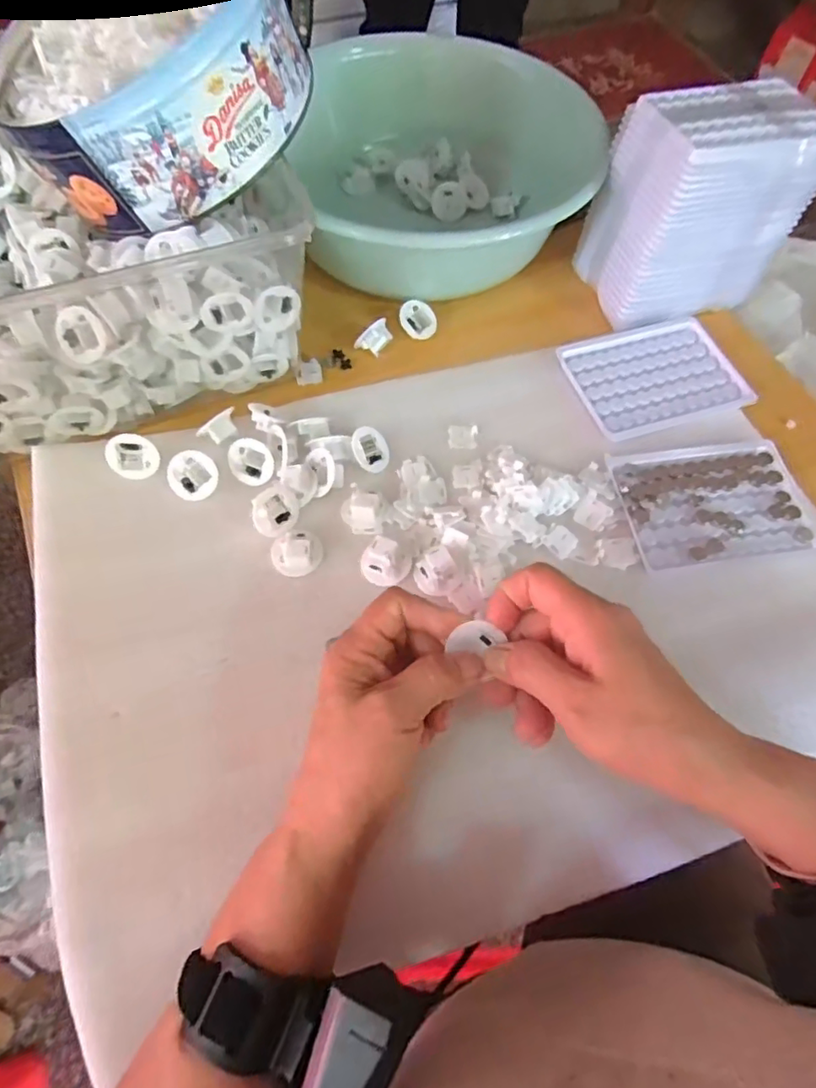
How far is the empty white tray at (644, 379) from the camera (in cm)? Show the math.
Edges: (557, 350), (755, 400)
True span ≈ 16.0 cm
Apparent span = √((755 - 557)² + (400 - 350)²) = 204 px
Focal length ≈ 590 px
Depth = focal length × true span / apparent span = 590 × 16.0 / 204 = 46.3 cm
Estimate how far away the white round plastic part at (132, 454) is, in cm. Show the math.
Edges: (104, 457), (160, 457)
True span ≈ 3.8 cm
Apparent span = 160 - 104 = 56 px
Depth = focal length × true span / apparent span = 590 × 3.8 / 56 = 40.0 cm
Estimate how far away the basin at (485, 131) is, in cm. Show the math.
Edges: (286, 158), (608, 158)
True span ≈ 29.4 cm
Apparent span = 608 - 286 = 322 px
Depth = focal length × true span / apparent span = 590 × 29.4 / 322 = 53.9 cm
